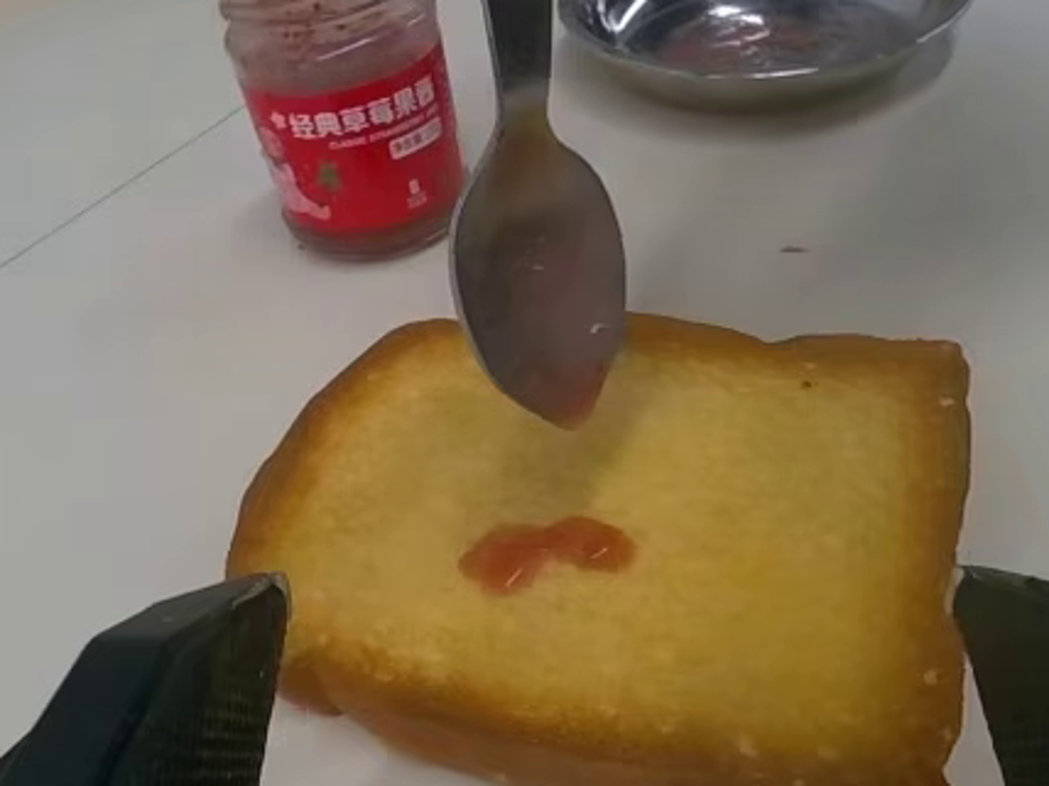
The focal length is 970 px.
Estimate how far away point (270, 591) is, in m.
0.10
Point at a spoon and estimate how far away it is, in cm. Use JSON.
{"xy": [535, 268], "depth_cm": 14.9}
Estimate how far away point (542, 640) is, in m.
0.16
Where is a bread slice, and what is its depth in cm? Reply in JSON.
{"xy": [665, 588], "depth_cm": 16.6}
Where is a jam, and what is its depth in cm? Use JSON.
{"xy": [349, 89], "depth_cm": 25.2}
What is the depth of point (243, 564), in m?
0.19
